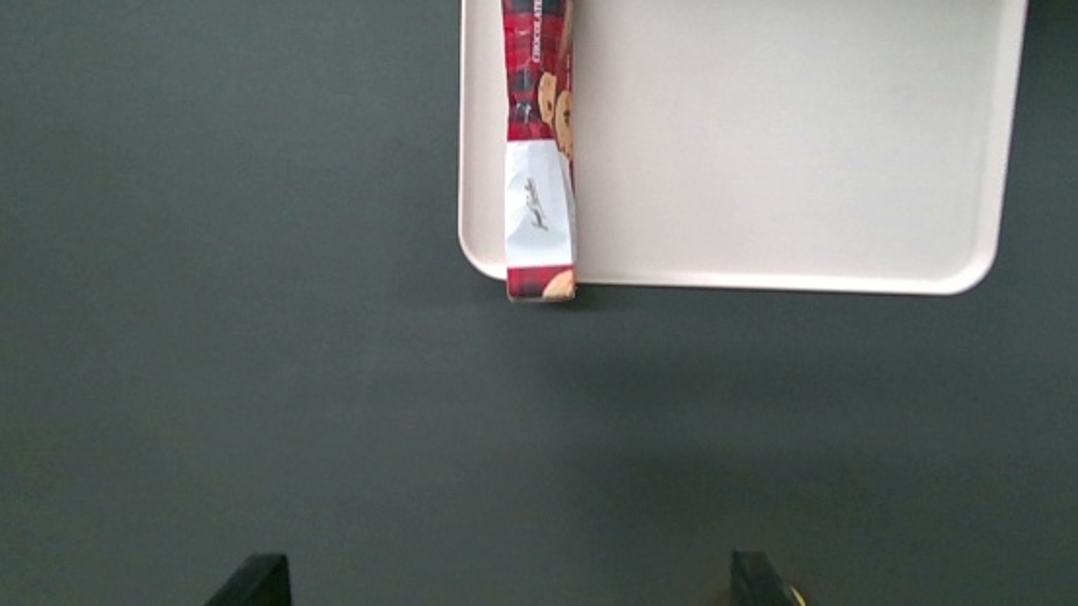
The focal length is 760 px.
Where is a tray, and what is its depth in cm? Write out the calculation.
Location: (796, 49)
Endpoints: (462, 74), (1013, 98)
Size in pixels = √((1013 − 462)² + (98 − 74)²) = 552 px
True size ≈ 35.5 cm
Distance from the camera = focal length × true size / size in pixels = 760 × 35.5 / 552 = 48.9 cm
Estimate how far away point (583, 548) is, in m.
0.538
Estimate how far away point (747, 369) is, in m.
0.517
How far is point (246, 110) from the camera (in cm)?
48.3
